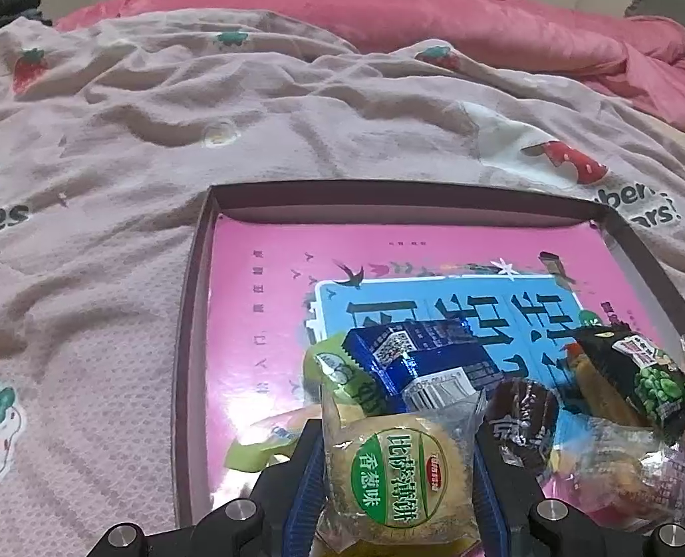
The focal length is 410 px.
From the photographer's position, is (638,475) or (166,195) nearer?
(638,475)

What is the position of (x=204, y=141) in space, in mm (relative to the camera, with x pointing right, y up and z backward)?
(-117, 115, -318)

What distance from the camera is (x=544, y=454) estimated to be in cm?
11.6

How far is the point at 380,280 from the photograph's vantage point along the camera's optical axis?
0.759 ft

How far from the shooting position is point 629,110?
477 mm

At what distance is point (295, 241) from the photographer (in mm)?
243

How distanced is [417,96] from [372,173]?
117mm

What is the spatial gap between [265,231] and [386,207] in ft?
0.255

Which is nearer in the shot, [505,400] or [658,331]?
[505,400]

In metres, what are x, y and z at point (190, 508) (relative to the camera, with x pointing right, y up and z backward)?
(-0.056, -0.077, -0.120)

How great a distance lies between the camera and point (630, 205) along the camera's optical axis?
1.037 feet

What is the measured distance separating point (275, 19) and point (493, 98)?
0.985ft

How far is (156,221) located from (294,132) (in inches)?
5.65

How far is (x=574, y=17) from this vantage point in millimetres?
1002

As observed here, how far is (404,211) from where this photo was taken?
26.5 centimetres

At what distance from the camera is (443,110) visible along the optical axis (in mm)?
355

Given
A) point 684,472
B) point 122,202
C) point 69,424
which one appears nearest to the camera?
point 684,472

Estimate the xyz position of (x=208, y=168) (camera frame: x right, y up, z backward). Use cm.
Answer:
(-10.1, 8.3, -28.9)

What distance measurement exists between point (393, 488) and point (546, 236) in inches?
9.85

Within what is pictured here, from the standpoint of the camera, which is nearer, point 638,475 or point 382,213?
point 638,475

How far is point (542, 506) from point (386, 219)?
21.5 cm

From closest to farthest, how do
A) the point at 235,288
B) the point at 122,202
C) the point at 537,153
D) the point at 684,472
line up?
the point at 684,472 → the point at 235,288 → the point at 122,202 → the point at 537,153

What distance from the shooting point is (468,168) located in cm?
32.9
